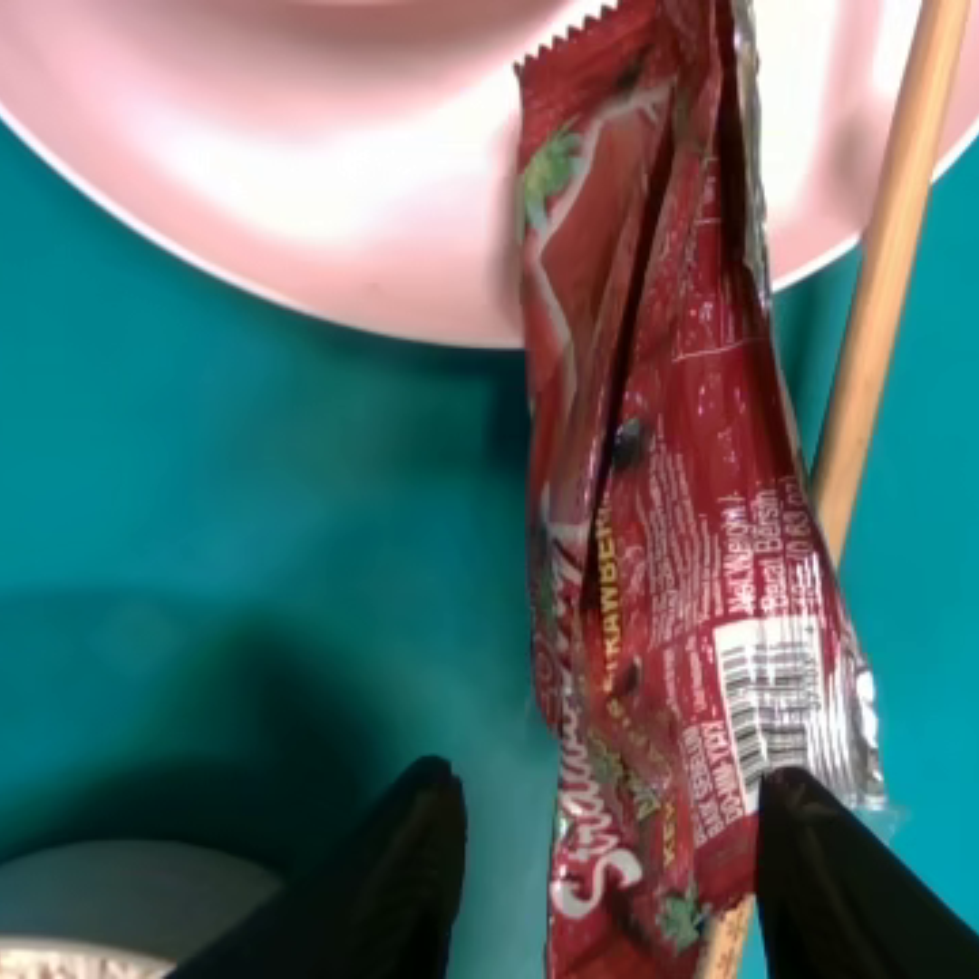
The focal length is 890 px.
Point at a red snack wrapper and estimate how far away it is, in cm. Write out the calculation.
Pixel: (700, 664)
Edge pixels: (528, 495), (800, 482)
Apparent size = sqrt((800 - 528)^2 + (495 - 482)^2) = 272 px
Real size: about 3.9 cm
Distance from the camera = focal length * real size / apparent size = 890 * 3.9 / 272 = 12.8 cm
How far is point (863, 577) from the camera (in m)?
0.165
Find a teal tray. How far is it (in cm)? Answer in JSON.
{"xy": [131, 501], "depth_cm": 14.8}
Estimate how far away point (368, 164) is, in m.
0.139
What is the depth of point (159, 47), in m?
0.133
